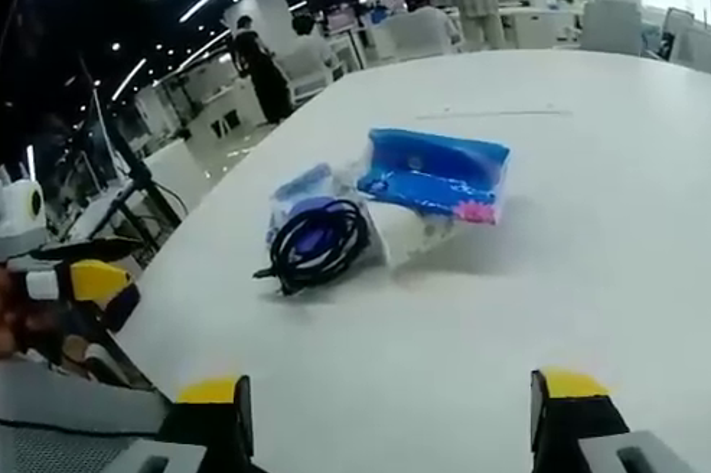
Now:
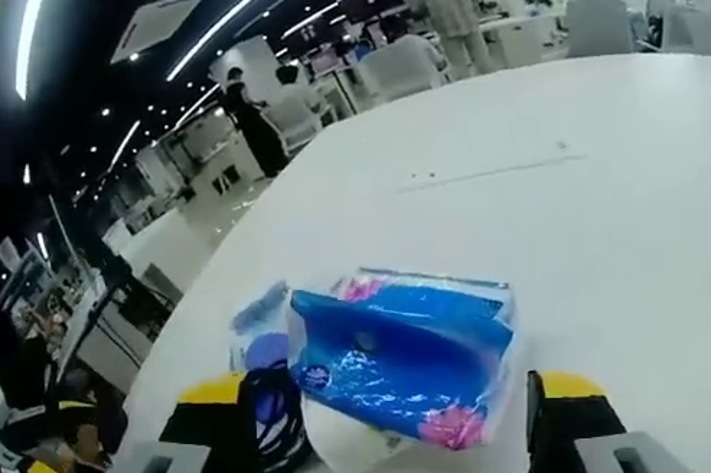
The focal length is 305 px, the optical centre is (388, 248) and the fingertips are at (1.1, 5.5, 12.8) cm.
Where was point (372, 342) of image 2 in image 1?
[420, 164]
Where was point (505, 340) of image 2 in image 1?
[504, 155]
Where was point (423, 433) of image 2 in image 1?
[454, 212]
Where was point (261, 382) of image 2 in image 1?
[308, 223]
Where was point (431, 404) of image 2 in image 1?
[459, 195]
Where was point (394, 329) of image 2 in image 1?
[436, 153]
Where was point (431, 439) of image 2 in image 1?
[460, 217]
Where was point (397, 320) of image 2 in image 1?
[439, 145]
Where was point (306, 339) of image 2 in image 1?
[370, 165]
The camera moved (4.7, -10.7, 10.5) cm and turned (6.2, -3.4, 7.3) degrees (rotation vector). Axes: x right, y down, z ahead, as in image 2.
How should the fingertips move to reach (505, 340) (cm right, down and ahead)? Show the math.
In image 1: (504, 155)
Lens distortion: too large to triangulate
Depth ≈ 13.4 cm
Right of the camera ≈ 5.6 cm
Down from the camera ≈ 4.4 cm
Offset = (right, down, depth) − fingertips = (5.6, 4.4, 13.4) − (1.1, 5.5, 12.8) = (4.5, -1.1, 0.6) cm
Between the fingers? maybe
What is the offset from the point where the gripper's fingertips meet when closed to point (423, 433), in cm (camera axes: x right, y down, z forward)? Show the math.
In image 1: (454, 212)
Lens distortion: too large to triangulate
Depth ≈ 13.8 cm
Right of the camera ≈ 1.8 cm
Down from the camera ≈ 9.7 cm
Offset = (right, down, depth) − fingertips = (1.8, 9.7, 13.8) − (1.1, 5.5, 12.8) = (0.7, 4.2, 1.0) cm
Between the fingers? no
